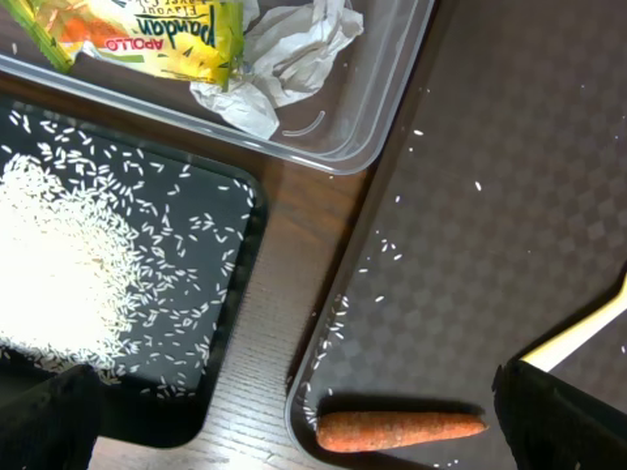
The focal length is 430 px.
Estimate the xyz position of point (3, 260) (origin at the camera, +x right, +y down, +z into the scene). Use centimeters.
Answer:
(-20.4, 1.7, 26.9)

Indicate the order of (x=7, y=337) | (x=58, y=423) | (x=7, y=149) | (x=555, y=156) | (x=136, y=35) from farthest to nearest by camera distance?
1. (x=555, y=156)
2. (x=7, y=337)
3. (x=7, y=149)
4. (x=136, y=35)
5. (x=58, y=423)

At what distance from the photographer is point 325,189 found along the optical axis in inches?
11.45

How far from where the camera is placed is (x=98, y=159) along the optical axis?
0.266 meters

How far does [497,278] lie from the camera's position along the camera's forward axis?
0.317 m

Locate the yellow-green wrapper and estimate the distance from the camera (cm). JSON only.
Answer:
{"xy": [136, 26], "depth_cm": 21.4}

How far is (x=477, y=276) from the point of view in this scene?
0.315 m

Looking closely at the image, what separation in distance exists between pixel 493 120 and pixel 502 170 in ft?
0.115

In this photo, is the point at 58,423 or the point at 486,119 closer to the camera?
the point at 58,423

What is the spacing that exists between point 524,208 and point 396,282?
10.6 cm

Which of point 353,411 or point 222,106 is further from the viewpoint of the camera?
point 353,411

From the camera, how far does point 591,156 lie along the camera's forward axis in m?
0.309

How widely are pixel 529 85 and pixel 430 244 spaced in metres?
0.127

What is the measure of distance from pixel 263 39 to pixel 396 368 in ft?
0.797

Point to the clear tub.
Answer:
(371, 124)

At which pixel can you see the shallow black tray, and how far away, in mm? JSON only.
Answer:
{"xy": [212, 379], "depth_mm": 302}

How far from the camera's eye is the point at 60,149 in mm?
262

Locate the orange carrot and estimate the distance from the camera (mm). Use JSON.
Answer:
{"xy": [399, 427], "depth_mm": 320}

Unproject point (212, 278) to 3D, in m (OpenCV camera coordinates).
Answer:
(-0.070, 0.030, 0.290)

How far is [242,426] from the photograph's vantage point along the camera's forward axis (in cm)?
31.5

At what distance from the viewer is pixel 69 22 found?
225 mm

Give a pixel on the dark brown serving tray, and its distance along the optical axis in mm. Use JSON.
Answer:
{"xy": [502, 196], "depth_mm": 306}
